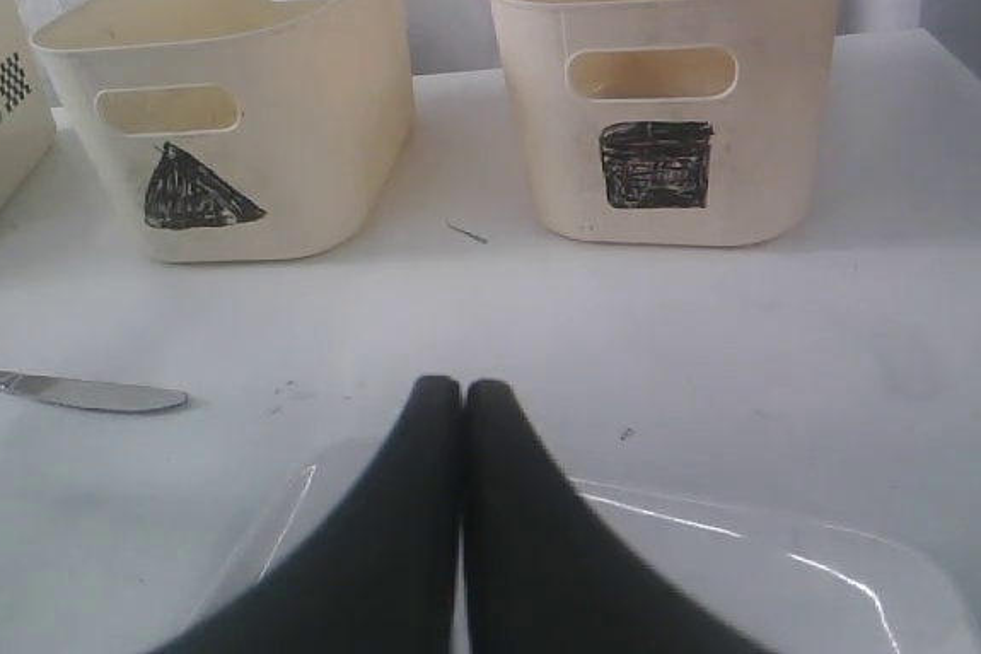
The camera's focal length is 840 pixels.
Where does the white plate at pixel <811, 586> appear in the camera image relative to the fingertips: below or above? below
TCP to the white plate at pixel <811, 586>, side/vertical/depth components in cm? right: 12.9; down: 16.2; forward: 14.1
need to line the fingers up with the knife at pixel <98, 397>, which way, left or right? left
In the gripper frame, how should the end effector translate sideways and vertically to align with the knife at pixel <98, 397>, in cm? left: 20.0; down: 18.7
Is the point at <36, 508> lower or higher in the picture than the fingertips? lower
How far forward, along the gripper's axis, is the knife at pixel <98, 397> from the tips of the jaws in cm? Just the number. 31.0
